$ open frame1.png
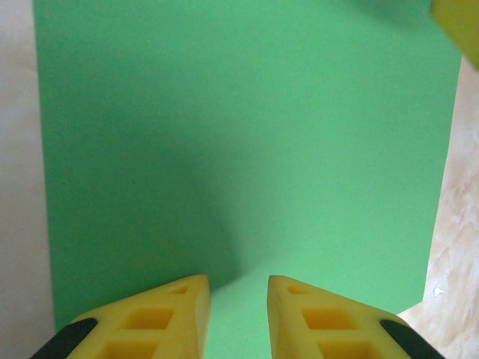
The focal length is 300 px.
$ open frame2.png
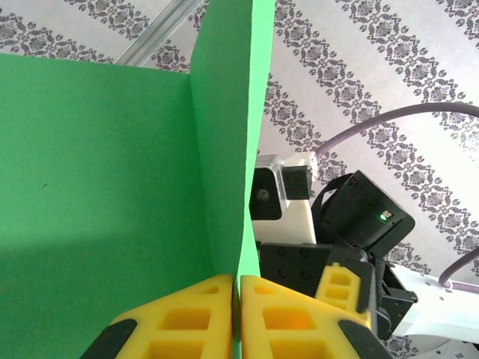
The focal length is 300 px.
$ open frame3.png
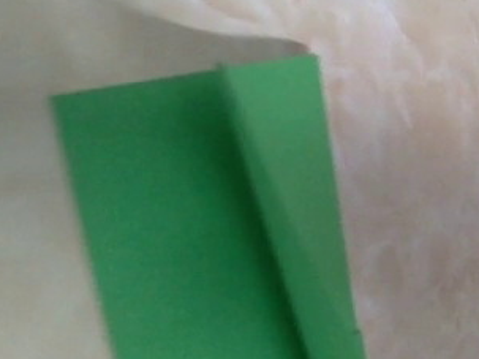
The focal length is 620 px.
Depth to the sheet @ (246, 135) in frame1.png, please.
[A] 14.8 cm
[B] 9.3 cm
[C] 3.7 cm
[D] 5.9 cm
B
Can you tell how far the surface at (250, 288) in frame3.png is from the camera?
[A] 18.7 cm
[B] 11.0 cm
A
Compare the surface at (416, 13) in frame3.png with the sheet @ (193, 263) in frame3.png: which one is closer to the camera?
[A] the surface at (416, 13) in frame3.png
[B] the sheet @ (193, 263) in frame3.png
B
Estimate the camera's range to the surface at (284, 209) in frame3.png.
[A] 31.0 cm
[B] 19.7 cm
B
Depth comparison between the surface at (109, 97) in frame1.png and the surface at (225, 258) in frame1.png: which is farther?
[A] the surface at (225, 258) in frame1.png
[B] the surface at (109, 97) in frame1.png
A
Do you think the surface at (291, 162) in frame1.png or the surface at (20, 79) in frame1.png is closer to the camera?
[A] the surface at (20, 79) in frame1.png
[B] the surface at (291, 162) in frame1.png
A
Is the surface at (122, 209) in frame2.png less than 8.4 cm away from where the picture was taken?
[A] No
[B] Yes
A
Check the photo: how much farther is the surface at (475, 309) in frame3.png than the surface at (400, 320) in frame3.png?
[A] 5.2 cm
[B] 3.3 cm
A
